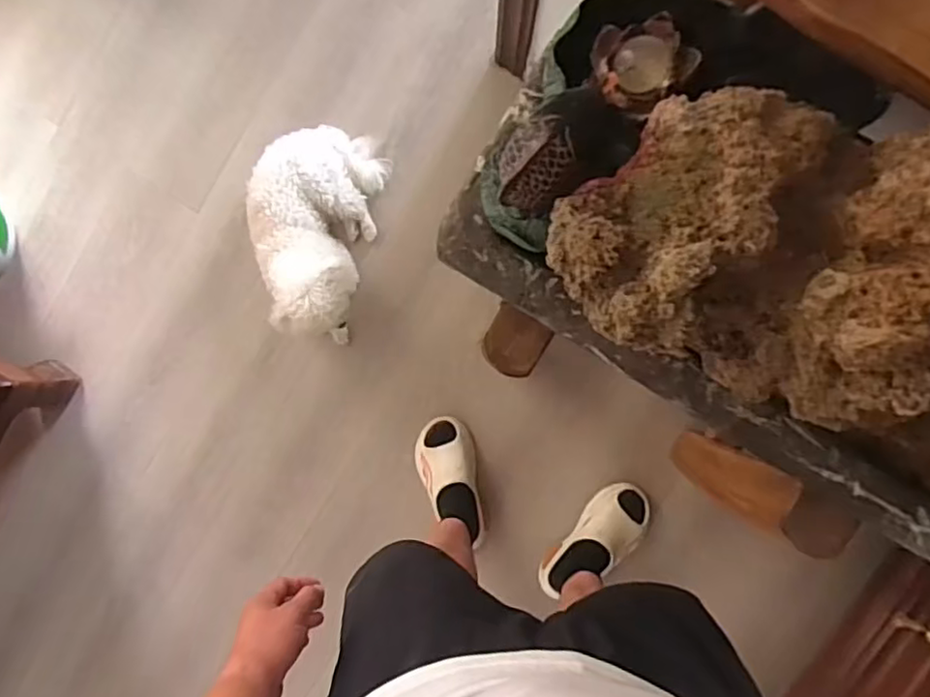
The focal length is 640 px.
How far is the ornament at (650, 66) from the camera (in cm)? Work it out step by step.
Opposite edges: (593, 87), (674, 20)
Actual size ≈ 9.9 cm
Apparent size = √((674 − 593)² + (87 − 20)²) = 105 px
Distance from the camera = focal length × actual size ÷ apparent size = 640 × 9.9 ÷ 105 = 60.3 cm
